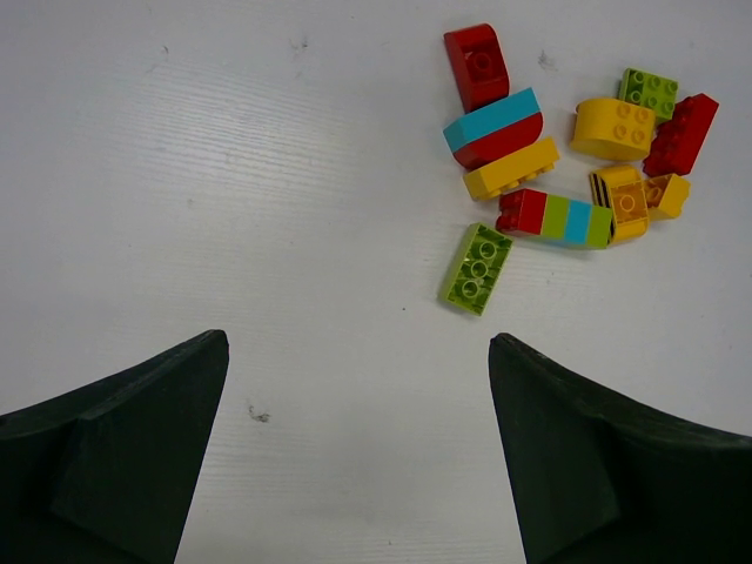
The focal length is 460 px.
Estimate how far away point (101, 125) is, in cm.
30.6
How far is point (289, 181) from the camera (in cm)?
33.1
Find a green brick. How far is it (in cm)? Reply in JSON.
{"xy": [474, 273], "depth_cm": 35.1}
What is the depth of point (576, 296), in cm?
37.8
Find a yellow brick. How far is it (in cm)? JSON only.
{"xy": [499, 176], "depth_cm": 32.9}
